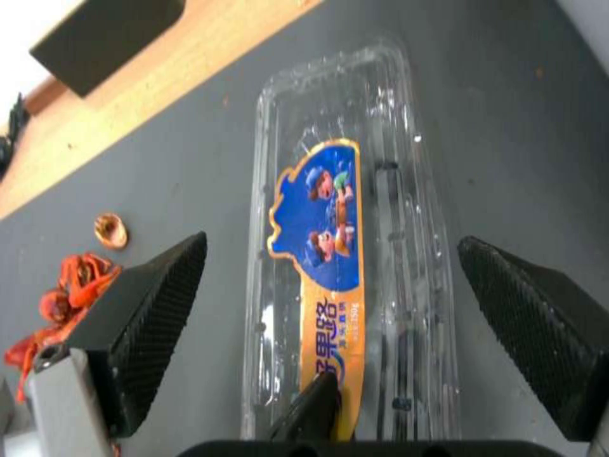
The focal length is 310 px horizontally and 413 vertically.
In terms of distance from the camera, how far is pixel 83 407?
6.1 centimetres

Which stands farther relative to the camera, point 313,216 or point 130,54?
point 130,54

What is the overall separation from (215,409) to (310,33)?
0.267m

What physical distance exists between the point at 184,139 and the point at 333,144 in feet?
0.634

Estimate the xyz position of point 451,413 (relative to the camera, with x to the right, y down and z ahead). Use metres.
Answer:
(0.071, 0.068, 0.149)

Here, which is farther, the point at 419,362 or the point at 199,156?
the point at 199,156

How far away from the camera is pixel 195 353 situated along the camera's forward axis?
0.737ft

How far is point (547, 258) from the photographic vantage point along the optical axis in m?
0.154

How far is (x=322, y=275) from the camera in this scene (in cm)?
19.3

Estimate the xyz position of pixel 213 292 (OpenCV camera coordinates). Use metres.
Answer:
(-0.073, 0.037, 0.238)

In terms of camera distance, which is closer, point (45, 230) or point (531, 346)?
point (531, 346)

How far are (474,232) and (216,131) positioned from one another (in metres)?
0.249

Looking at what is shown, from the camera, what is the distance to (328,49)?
0.931ft

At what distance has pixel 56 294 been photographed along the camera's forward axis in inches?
11.30

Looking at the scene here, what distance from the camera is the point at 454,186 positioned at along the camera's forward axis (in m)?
0.189

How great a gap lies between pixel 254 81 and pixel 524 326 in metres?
0.291

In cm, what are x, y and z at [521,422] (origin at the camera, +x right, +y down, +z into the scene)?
(9.6, 6.6, 13.7)

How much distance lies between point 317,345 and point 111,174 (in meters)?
0.333

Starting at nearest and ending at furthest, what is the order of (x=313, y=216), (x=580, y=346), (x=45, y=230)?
(x=580, y=346)
(x=313, y=216)
(x=45, y=230)

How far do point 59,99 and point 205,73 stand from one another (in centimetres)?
42.4

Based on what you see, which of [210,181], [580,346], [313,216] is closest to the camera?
[580,346]

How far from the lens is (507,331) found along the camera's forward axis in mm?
98

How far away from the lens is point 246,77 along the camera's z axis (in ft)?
1.074
